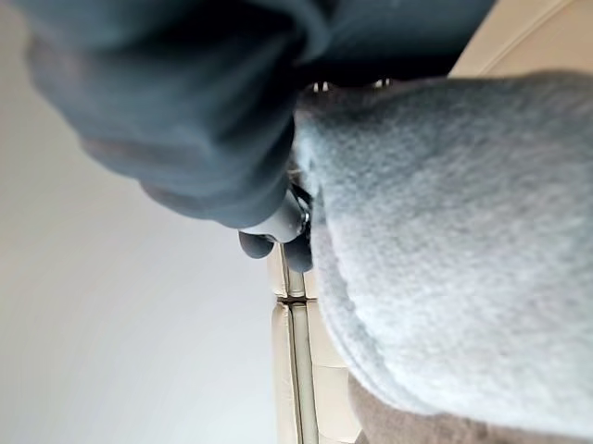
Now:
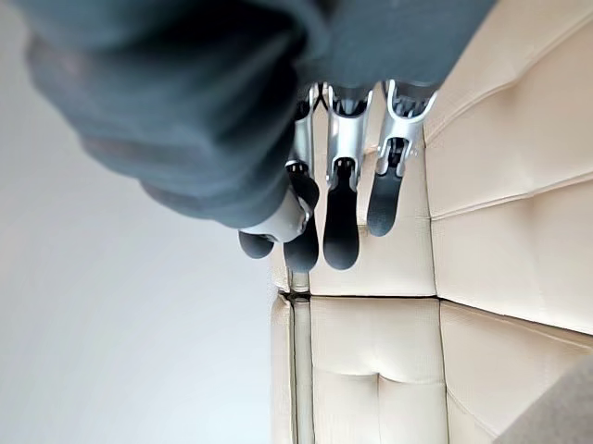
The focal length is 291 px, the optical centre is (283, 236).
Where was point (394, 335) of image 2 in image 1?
hidden
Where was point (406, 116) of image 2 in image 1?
moved
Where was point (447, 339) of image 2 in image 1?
hidden
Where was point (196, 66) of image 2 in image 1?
on the gripper
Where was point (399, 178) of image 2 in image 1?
moved
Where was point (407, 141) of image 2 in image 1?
moved
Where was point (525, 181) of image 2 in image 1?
hidden
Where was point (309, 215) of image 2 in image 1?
on the gripper
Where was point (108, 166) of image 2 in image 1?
on the gripper
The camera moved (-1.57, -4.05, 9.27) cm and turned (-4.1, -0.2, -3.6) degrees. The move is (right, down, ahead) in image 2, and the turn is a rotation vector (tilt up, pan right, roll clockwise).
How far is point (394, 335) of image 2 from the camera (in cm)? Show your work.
Same point in image 1: hidden, so can't triangulate
Depth by eye ~ 80.6 cm
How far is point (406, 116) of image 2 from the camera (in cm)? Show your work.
Same point in image 1: it moved, so can't triangulate
Depth by eye ~ 11.3 cm
